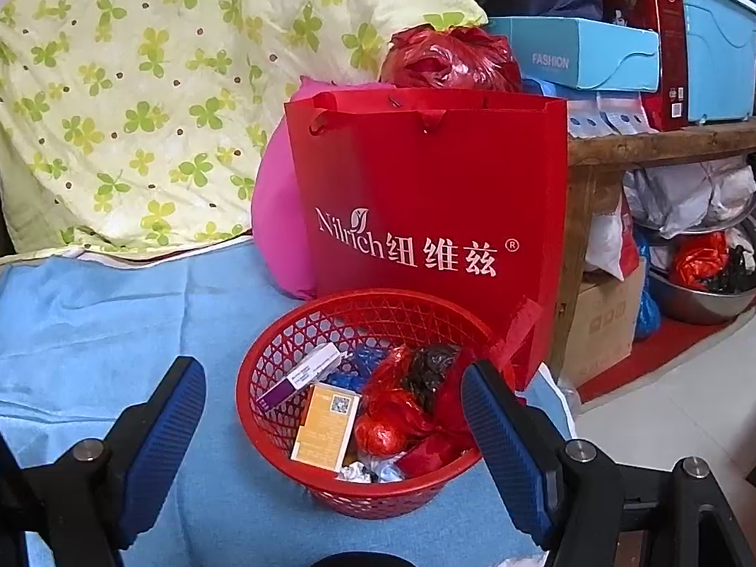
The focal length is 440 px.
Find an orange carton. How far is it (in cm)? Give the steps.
Location: (326, 425)
Endpoints: (302, 421), (350, 435)
Size in the image = sqrt((350 - 302)**2 + (435 - 421)**2) = 50 px
Real size ~ 4.4 cm
Depth = focal length * real size / size in the image = 440 * 4.4 / 50 = 38.7 cm
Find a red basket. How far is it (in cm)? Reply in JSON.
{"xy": [365, 425], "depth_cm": 35.4}
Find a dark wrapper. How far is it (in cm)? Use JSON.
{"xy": [432, 365], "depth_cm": 39.7}
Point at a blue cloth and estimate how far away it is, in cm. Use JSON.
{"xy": [97, 312], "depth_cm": 77.0}
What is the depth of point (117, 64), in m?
1.056
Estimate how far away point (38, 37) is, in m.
0.974
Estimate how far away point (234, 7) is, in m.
1.064
